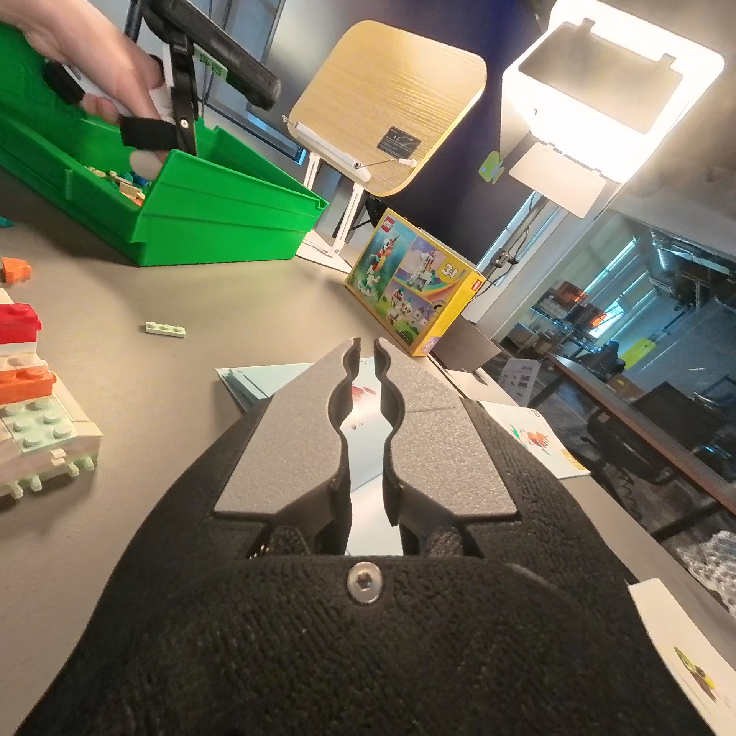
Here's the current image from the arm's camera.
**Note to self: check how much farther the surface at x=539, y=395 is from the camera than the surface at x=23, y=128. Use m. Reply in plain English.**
Along the depth axis, the surface at x=539, y=395 lies beyond the surface at x=23, y=128 by 2.11 m.

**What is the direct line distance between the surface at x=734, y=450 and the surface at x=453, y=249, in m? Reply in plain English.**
The straight-line distance between the surface at x=734, y=450 and the surface at x=453, y=249 is 5.29 m.

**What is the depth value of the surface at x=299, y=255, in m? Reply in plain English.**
The picture puts the surface at x=299, y=255 at a depth of 0.53 m.

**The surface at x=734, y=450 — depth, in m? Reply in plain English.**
From the lens, the surface at x=734, y=450 is about 4.22 m away.

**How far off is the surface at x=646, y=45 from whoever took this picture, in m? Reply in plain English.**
The picture puts the surface at x=646, y=45 at a depth of 0.35 m.

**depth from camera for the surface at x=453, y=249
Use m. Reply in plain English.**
From where the picture was taken, the surface at x=453, y=249 is about 2.09 m away.

